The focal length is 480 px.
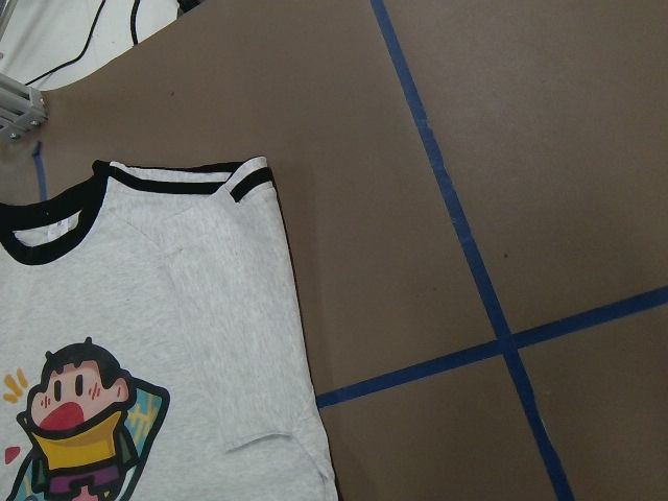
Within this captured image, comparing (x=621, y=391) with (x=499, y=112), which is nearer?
(x=621, y=391)

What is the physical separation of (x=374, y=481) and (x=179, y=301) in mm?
223

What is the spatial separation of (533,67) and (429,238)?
0.15m

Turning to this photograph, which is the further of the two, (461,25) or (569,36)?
(461,25)

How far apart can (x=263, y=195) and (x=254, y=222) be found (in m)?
0.02

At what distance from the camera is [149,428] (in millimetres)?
422

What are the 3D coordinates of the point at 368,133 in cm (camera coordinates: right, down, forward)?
(2.8, -9.5, 39.5)

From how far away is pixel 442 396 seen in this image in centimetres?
33.9

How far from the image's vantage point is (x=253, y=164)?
0.41 meters

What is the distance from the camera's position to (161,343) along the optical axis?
17.07 inches

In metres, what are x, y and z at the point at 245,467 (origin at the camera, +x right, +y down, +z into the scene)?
(-0.071, 0.173, 0.382)

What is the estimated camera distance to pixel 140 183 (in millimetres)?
471

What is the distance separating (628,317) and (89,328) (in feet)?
1.49

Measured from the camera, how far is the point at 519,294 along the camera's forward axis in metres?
0.33

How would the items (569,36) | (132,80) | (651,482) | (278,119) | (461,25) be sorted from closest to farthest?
(651,482) → (569,36) → (461,25) → (278,119) → (132,80)

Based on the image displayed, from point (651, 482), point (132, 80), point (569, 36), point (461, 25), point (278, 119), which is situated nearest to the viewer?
point (651, 482)

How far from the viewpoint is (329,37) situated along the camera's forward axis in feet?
1.40

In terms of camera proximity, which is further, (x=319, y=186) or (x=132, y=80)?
(x=132, y=80)

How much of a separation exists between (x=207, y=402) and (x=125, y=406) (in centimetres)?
8.7

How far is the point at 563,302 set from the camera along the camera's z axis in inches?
12.66

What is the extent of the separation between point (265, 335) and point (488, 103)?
0.25 meters

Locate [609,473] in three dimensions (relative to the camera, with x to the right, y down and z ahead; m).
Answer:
(0.169, 0.138, 0.296)

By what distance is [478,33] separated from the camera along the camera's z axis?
37.6 centimetres
